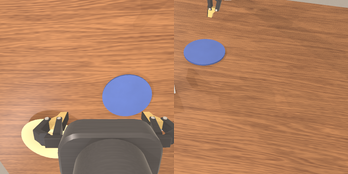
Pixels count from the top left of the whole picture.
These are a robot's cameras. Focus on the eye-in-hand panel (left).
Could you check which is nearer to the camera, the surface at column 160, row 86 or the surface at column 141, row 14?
The surface at column 141, row 14.
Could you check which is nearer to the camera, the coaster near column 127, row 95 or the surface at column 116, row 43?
The surface at column 116, row 43.
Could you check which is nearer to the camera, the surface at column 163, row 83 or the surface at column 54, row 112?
The surface at column 163, row 83.
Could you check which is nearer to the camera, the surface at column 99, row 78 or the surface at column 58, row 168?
The surface at column 99, row 78.
